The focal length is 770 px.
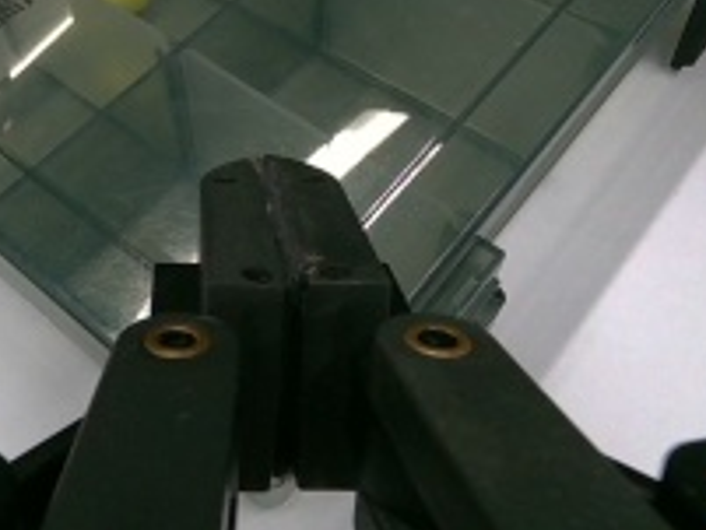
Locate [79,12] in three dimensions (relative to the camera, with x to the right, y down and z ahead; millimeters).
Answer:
(-55, -51, 145)

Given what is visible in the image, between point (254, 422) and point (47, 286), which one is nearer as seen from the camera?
point (254, 422)

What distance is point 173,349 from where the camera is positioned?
69 millimetres

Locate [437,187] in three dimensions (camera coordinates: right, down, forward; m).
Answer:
(0.013, -0.012, 0.124)

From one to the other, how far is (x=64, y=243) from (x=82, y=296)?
0.035 feet

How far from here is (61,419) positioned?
14.6cm

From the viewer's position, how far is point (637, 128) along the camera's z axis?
19.0 centimetres

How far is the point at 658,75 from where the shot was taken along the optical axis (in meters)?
0.198

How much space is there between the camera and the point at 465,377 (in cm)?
6.9

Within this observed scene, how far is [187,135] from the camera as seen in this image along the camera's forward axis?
14.1 cm

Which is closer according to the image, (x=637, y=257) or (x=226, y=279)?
(x=226, y=279)

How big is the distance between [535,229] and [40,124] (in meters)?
0.106

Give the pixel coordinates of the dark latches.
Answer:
[704,1]

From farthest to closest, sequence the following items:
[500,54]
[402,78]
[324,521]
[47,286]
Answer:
[402,78] > [500,54] > [324,521] > [47,286]

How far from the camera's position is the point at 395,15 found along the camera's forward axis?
0.170m

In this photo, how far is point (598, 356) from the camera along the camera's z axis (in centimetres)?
16.1

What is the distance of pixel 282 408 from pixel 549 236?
104 millimetres

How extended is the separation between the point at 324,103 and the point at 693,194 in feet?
0.274
